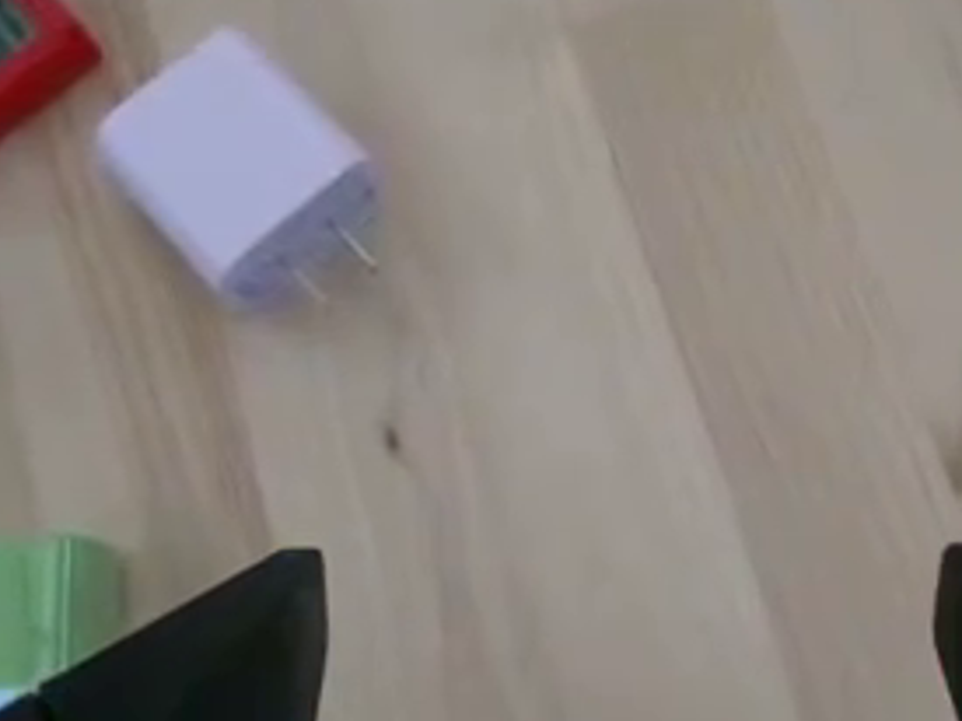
**Treating the picture as a map oriented with south at the top, which is further south: the white plug adapter or the green block located at <29, 586>?
(A) the green block
(B) the white plug adapter**
B

**If a sideways scanning beam hits the white plug adapter after the green block located at <29, 586>, is it travelling toward the right or left?
(A) right
(B) left**
A

**Reading the image from right to left, which do you come to first, the white plug adapter or the green block located at <29, 586>?
(A) the green block
(B) the white plug adapter**
B

